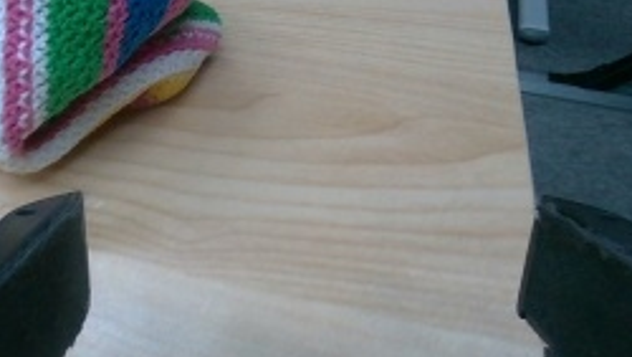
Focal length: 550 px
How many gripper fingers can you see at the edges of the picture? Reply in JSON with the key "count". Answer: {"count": 2}
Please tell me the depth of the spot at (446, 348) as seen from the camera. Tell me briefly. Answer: That's 14.9 centimeters.
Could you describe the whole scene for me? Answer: A pale wooden tabletop with visible grain fills most of the view, with a colourful striped knit cloth lying folded at the upper left. Two dark gripper fingers reach in from the lower left and right, with nothing held between them. Past the table's right edge there is a grey floor.
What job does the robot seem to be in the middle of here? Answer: Possibly folding or moving a cloth
